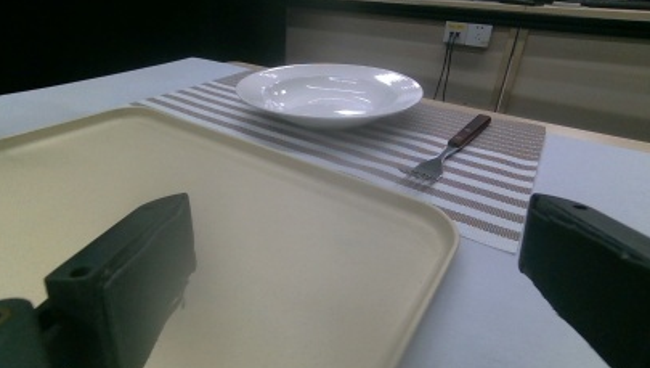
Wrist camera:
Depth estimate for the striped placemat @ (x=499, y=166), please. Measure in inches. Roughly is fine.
12
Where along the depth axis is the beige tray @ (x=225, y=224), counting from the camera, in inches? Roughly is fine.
9
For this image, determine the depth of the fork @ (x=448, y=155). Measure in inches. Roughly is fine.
13
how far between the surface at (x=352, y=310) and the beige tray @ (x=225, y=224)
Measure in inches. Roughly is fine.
4
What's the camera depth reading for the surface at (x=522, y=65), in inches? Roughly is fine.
53
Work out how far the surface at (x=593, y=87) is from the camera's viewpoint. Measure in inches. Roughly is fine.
50
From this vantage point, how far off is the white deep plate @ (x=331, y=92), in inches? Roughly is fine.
18
